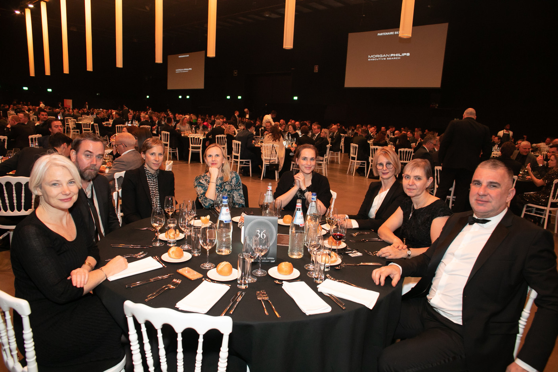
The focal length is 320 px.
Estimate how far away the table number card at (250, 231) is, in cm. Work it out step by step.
Edges: (262, 216), (263, 262)
Real span parallel to the image plane ~ 25.9 cm
Span in the image = sqrt((263 - 262)**2 + (262 - 216)**2) = 46 px
Depth = focal length * real span / span in the image = 320 * 25.9 / 46 = 180.2 cm
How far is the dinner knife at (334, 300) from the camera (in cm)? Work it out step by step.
Edges: (325, 293), (345, 309)
Real span parallel to the image plane ~ 11.8 cm
Span in the image = sqrt((345 - 325)**2 + (309 - 293)**2) = 26 px
Depth = focal length * real span / span in the image = 320 * 11.8 / 26 = 145.2 cm
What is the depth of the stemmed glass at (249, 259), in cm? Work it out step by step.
Edges: (247, 236), (253, 282)
Real span parallel to the image plane ~ 22.9 cm
Span in the image = sqrt((253 - 247)**2 + (282 - 236)**2) = 46 px
Depth = focal length * real span / span in the image = 320 * 22.9 / 46 = 159.3 cm
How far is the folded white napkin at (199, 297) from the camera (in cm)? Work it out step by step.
Edges: (175, 306), (229, 287)
Real span parallel to the image plane ~ 25.8 cm
Span in the image = sqrt((229 - 175)**2 + (306 - 287)**2) = 57 px
Depth = focal length * real span / span in the image = 320 * 25.8 / 57 = 144.8 cm
